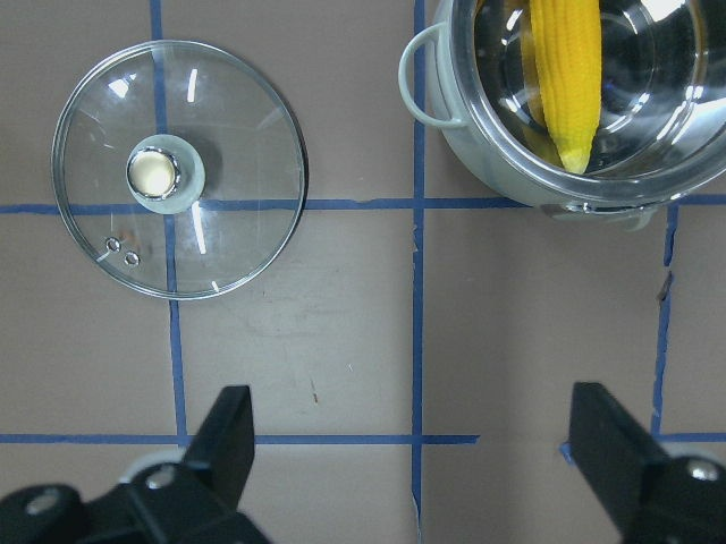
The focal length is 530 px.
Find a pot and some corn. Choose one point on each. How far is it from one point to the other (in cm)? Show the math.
Pot: pixel (659, 141), depth ≈ 42.4 cm
Corn: pixel (565, 25), depth ≈ 38.8 cm
Offset across the image ≈ 11.7 cm
Depth offset = 42.4 - 38.8 = 3.6 cm
Distance = √(offset across the image² + depth offset²) = √(11.7² + 3.6²) = 12.2 cm
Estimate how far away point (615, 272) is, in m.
0.511
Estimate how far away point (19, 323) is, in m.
0.528
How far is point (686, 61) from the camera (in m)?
0.421
